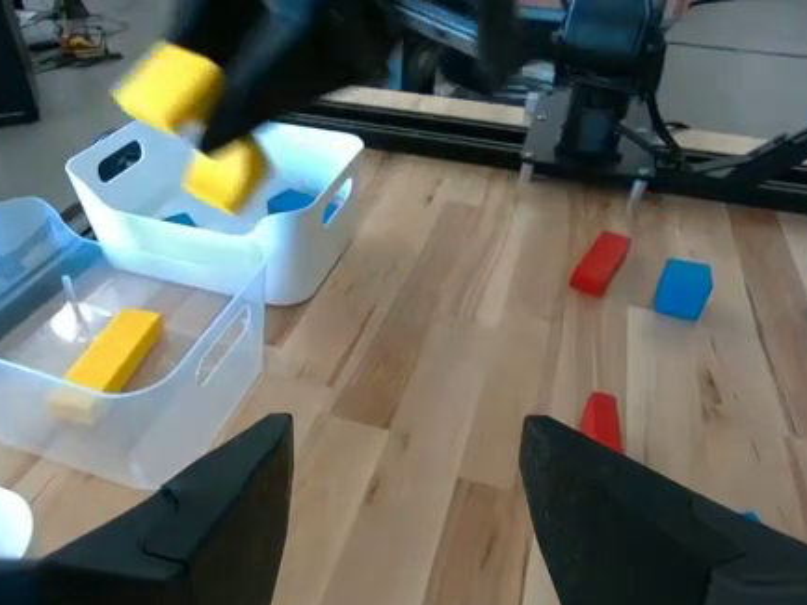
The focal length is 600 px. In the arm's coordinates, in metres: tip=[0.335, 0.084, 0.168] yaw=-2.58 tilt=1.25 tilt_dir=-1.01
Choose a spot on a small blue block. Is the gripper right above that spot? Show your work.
Small blue block: pixel (687, 285)
Where the gripper would land: below the image
Offset right in the image ~ 0.220 m
Offset up in the image ~ 0.282 m
Image right, in the arm's axes = (cos(yaw), sin(yaw)) = (cos(-2.58), sin(-2.58)) = (-0.846, -0.533)
Image up, in the arm's axes = (-sin(yaw), cos(yaw)) = (0.533, -0.846)
Move = offset right * image right + offset up * image up = 0.220 * (-0.846, -0.533) + 0.282 * (0.533, -0.846) = (-0.036, -0.356) m
Target = tip + move = (0.335, 0.084) + (-0.036, -0.356) = (0.299, -0.272) m
Length of the move = sqrt((-0.036)**2 + (-0.356)**2) = 0.358 m
Lined up (within 0.02 m)? 0.358 >= 0.02, so no
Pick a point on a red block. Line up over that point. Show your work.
Red block: pixel (595, 268)
Where the gripper would land: below the image
Offset right in the image ~ 0.168 m
Offset up in the image ~ 0.318 m
Image right, in the arm's axes = (cos(yaw), sin(yaw)) = (cos(-2.58), sin(-2.58)) = (-0.846, -0.533)
Image up, in the arm's axes = (-sin(yaw), cos(yaw)) = (0.533, -0.846)
Move = offset right * image right + offset up * image up = 0.168 * (-0.846, -0.533) + 0.318 * (0.533, -0.846) = (0.027, -0.359) m
Target = tip + move = (0.335, 0.084) + (0.027, -0.359) = (0.362, -0.275) m
Length of the move = sqrt(0.027**2 + (-0.359)**2) = 0.360 m
Lined up before moving (within 0.02 m)? 0.360 >= 0.02, so no
